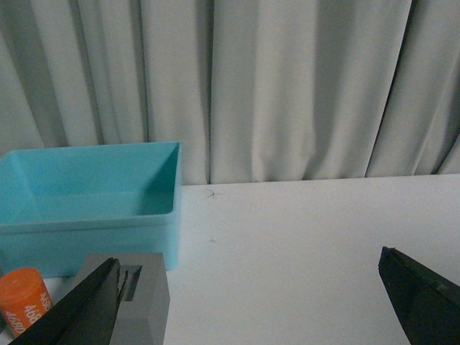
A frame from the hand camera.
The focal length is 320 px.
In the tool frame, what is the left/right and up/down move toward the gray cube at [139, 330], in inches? left by 3.0in, down by 7.9in
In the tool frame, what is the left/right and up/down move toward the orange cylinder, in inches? left by 8.0in, down by 7.4in
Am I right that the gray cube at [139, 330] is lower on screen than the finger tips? yes
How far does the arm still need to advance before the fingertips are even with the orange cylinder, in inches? about 6.0in
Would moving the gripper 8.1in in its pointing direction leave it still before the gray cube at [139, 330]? no
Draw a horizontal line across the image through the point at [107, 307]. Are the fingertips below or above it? above
